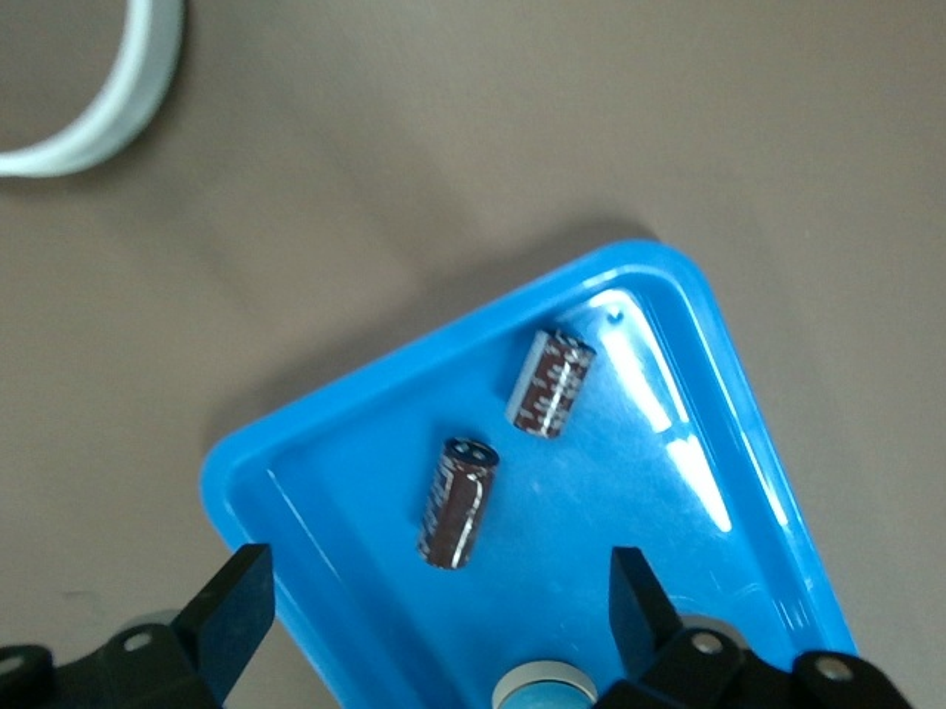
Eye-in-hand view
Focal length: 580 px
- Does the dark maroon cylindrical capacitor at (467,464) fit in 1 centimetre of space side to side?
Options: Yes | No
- No
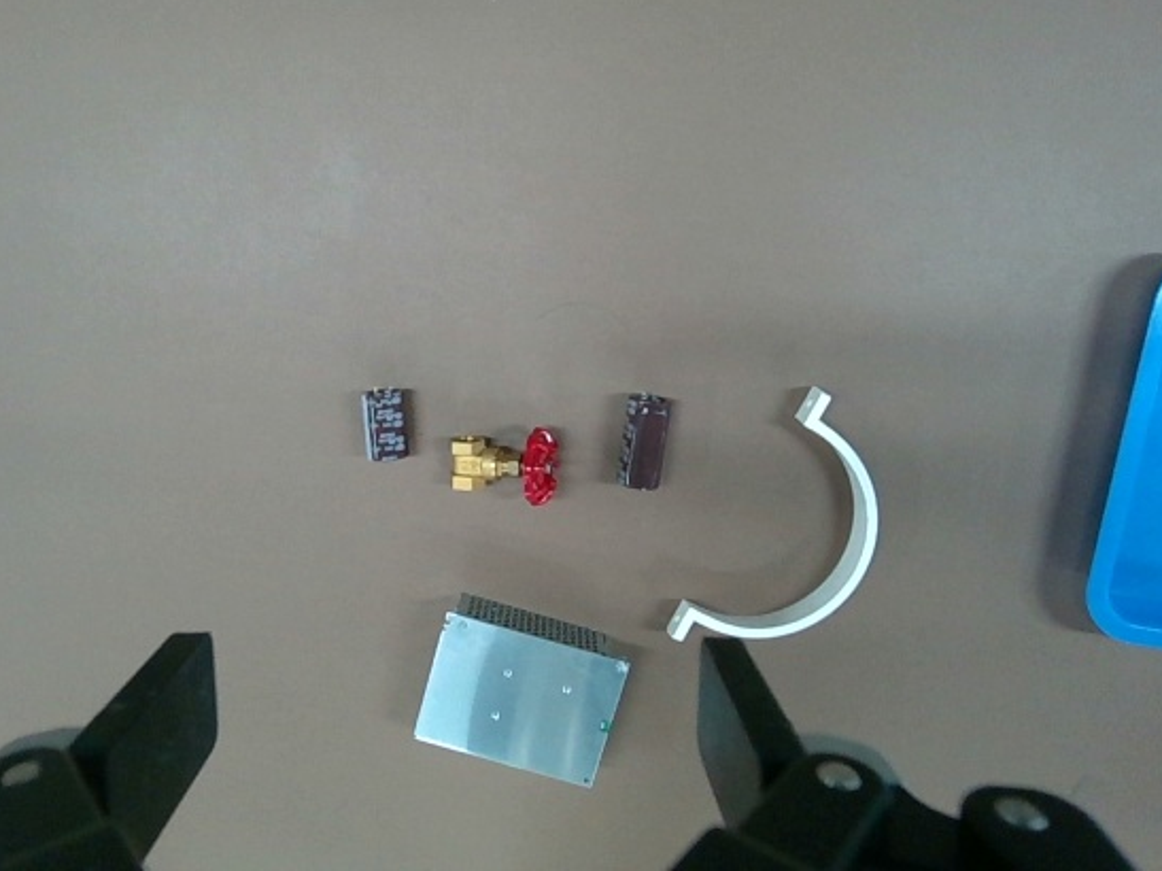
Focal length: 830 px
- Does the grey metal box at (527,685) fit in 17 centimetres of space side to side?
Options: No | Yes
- Yes
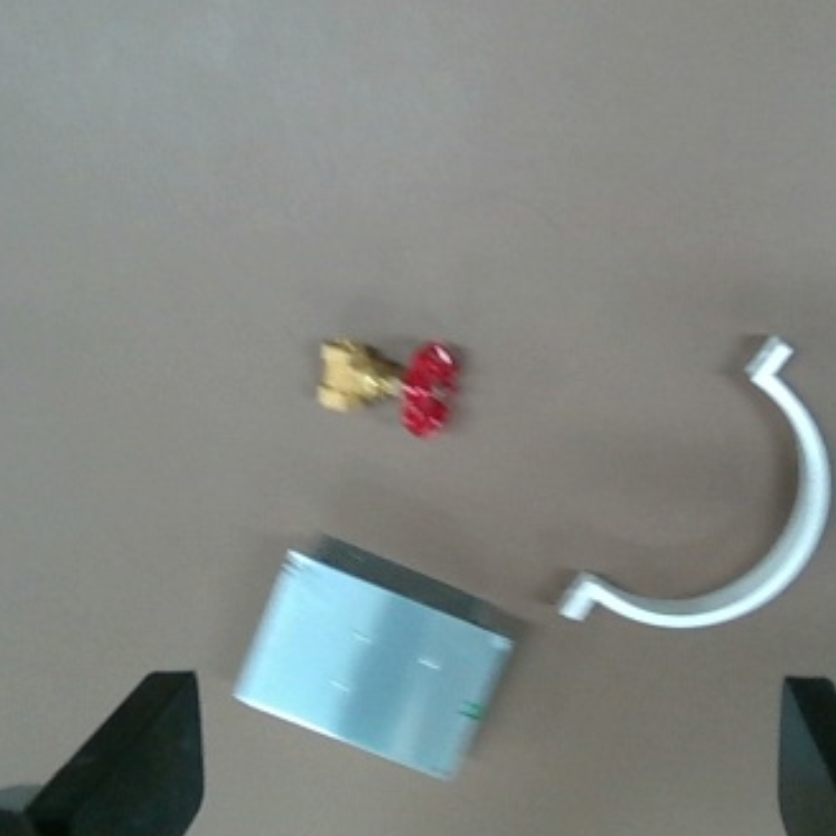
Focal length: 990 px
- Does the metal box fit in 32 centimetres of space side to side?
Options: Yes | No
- Yes
